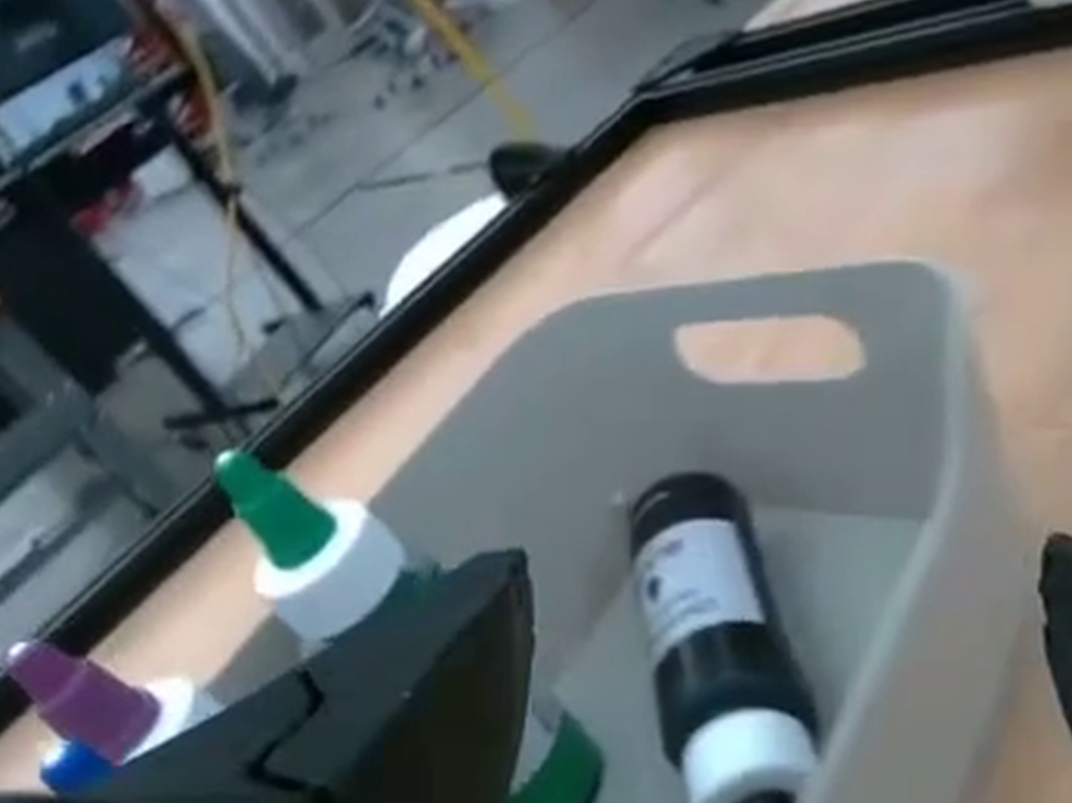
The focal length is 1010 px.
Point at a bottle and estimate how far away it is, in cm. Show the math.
Pixel: (736, 708)
Opposite edges: (656, 697), (788, 652)
Apparent size = sqrt((788 - 656)**2 + (697 - 652)**2) = 139 px
Physical size ~ 3.1 cm
Depth = focal length * physical size / apparent size = 1010 * 3.1 / 139 = 22.5 cm
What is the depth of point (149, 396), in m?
3.182
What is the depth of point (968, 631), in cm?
19.8
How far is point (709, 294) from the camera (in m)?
0.258
